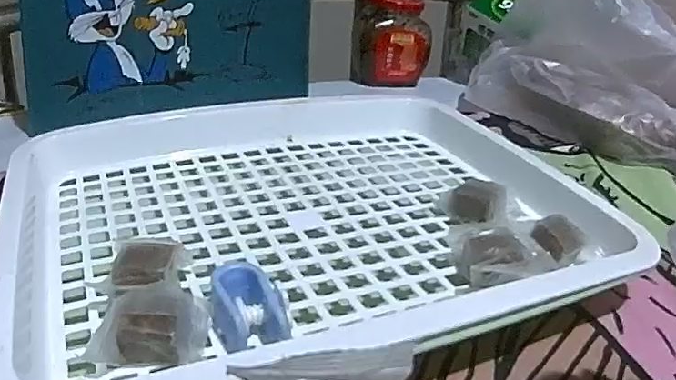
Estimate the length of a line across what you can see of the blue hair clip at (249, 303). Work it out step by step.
Physical size ~ 2.8 cm
Edge pixels: (212, 313), (281, 295)
Size in pixels = sqrt((281 - 212)**2 + (313 - 295)**2) = 71 px
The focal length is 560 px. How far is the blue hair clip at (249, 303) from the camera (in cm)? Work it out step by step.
Depth = focal length * physical size / size in pixels = 560 * 2.8 / 71 = 22.1 cm
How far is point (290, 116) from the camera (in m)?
0.399
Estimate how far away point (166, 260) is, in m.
0.233
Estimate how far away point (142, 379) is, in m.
0.166
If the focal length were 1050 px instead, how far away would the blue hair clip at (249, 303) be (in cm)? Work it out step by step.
Depth = focal length * physical size / size in pixels = 1050 * 2.8 / 71 = 41.4 cm
